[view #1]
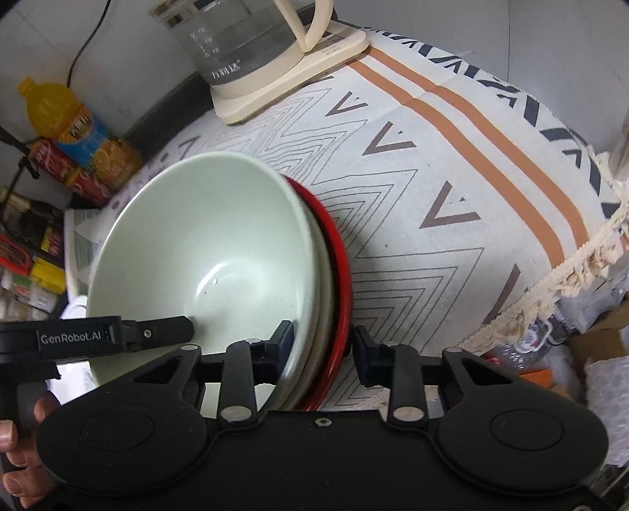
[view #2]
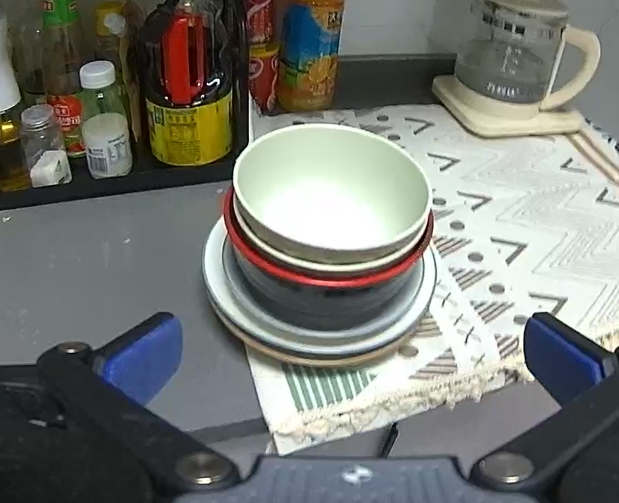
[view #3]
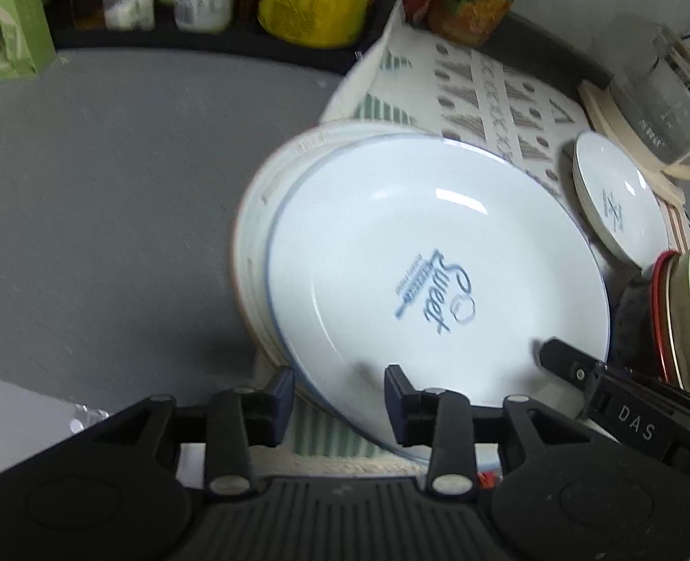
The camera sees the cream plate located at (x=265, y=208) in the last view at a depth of 7.8 inches.
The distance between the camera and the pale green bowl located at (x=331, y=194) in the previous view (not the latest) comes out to 18.1 inches.
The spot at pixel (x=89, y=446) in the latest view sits 2.4 inches from the camera.
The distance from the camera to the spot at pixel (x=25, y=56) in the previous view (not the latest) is 21.0 inches.
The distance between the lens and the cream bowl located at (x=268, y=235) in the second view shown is 14.1 inches.
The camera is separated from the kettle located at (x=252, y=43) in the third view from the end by 10.3 inches.
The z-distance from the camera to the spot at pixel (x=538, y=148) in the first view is 7.3 inches.
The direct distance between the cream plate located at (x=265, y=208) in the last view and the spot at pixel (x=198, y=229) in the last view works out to 2.4 inches.
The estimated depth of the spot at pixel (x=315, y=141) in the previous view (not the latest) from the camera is 17.7 inches.
